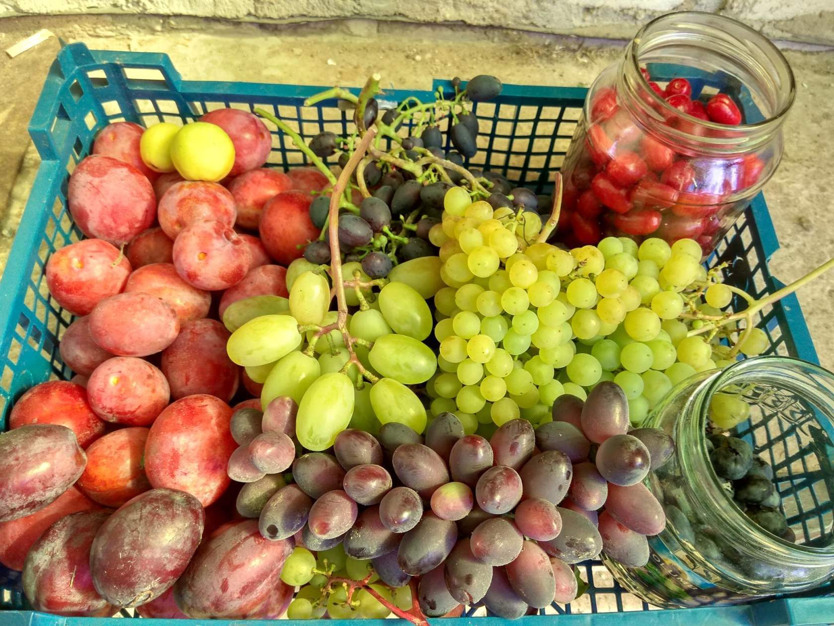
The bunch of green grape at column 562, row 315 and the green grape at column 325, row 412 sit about 11.6 cm from each other.
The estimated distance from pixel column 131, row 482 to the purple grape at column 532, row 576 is 19.7 cm.
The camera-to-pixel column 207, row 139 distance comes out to 43.1 cm.
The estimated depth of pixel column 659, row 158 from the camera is 37.6 cm.
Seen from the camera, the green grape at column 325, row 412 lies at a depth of 32.0 cm.
